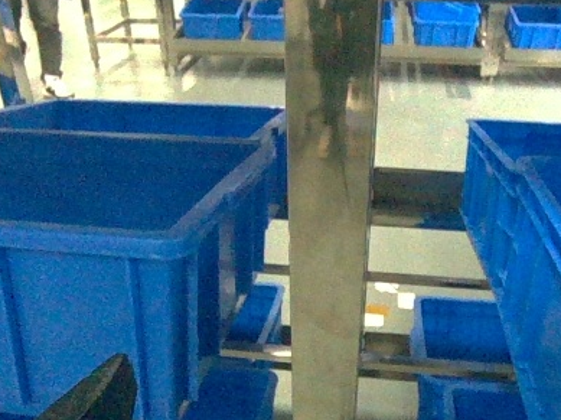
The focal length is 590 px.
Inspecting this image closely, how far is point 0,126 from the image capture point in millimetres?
961

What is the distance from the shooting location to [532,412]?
44.1cm

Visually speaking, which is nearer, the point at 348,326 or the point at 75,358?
the point at 348,326

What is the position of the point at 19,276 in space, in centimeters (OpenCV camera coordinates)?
(-18.5, 4.8, 42.9)

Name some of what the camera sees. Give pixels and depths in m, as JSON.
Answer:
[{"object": "shelf", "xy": [333, 230], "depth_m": 0.270}]

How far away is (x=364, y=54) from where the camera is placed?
9.01 inches

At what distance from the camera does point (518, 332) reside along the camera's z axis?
1.737ft

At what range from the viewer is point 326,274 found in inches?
11.14

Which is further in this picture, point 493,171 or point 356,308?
point 493,171

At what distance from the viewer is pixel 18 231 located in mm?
400

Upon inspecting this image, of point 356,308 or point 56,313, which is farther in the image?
point 56,313

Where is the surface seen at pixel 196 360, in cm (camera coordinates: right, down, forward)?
(-6.6, 12.1, 46.9)

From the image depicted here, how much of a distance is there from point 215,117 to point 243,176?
0.511 m

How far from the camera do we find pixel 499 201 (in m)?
0.671

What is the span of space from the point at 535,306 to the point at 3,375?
43.4cm

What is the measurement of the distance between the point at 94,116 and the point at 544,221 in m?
0.861

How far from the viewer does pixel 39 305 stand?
0.436m

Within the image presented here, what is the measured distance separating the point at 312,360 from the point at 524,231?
30.9 cm
